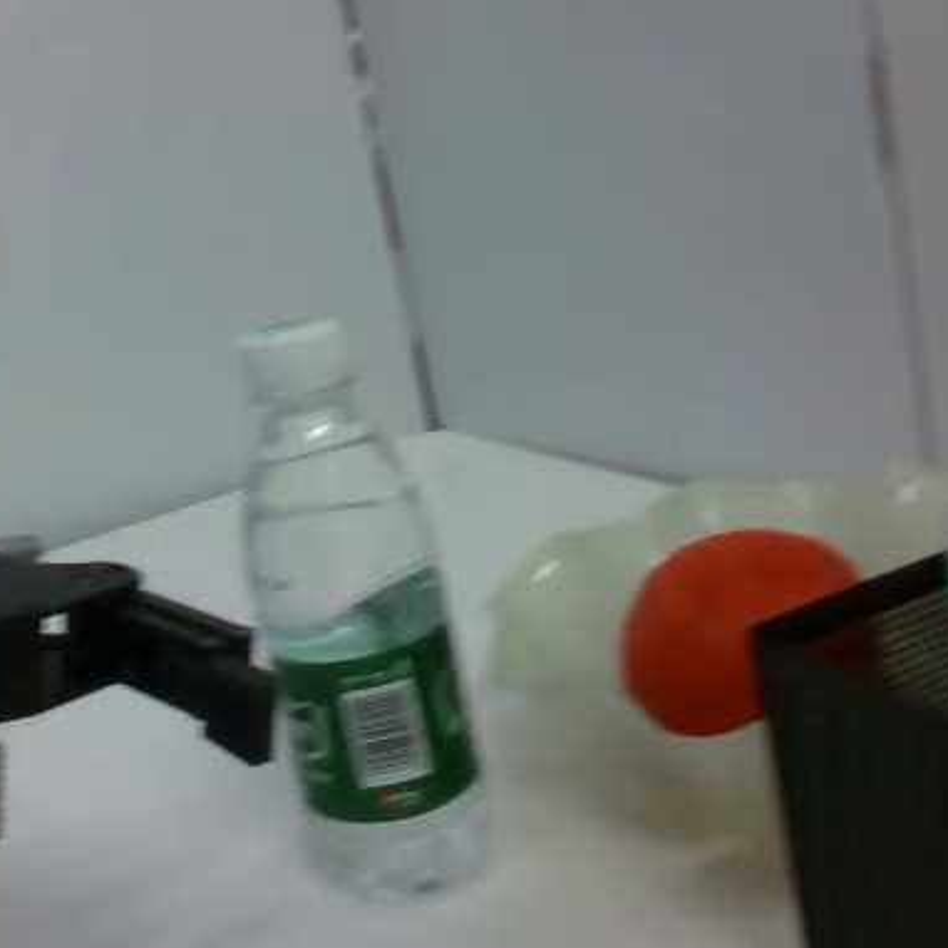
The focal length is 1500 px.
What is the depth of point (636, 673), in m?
0.484
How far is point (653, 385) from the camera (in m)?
0.792
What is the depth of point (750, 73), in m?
0.666
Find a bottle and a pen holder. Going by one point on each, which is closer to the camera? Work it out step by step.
Bottle: at (343, 572), depth ≈ 43.7 cm
Pen holder: at (912, 795), depth ≈ 30.3 cm
Comparison: 30.3 < 43.7
Closer: pen holder
